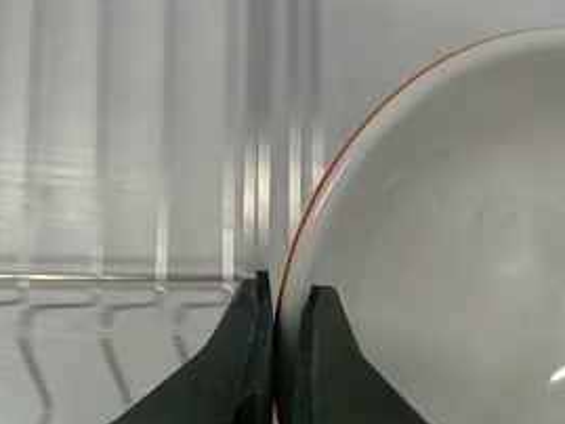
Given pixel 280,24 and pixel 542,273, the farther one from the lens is pixel 280,24.
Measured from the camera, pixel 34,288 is 40.1 centimetres away.
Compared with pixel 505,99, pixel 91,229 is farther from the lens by 24.6 centimetres.
